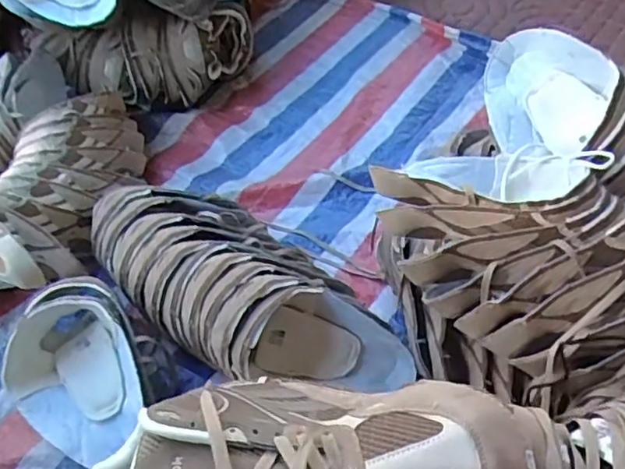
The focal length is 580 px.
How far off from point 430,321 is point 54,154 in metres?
0.707

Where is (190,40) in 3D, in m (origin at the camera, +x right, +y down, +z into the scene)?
(-0.249, -0.397, 1.183)

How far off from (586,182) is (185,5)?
84.7 cm

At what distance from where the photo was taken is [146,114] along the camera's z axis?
51.22 inches

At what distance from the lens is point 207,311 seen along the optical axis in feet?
2.513

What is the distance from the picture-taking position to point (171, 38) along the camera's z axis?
118.4cm

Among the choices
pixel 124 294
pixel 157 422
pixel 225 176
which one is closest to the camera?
pixel 157 422

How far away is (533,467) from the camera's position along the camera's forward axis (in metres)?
0.313

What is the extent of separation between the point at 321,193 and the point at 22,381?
0.586 metres

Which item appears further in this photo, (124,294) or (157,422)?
(124,294)

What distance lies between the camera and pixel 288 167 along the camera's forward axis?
3.723 feet

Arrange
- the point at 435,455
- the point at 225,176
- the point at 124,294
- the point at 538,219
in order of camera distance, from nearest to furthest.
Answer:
the point at 435,455
the point at 538,219
the point at 124,294
the point at 225,176

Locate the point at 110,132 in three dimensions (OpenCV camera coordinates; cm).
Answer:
(-39.1, -19.8, 112.1)

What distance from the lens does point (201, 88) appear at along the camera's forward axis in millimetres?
1239

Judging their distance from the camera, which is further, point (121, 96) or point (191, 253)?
point (121, 96)

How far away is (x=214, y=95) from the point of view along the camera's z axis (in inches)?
52.21

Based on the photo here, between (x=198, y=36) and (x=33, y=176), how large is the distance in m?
0.446

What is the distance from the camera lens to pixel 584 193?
630mm

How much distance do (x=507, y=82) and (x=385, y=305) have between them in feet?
1.299

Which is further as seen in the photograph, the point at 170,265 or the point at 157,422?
the point at 170,265

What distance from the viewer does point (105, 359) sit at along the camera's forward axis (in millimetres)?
874

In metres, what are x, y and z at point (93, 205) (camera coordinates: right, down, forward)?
(-0.387, -0.052, 1.026)

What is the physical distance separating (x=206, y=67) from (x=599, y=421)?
1.045 meters
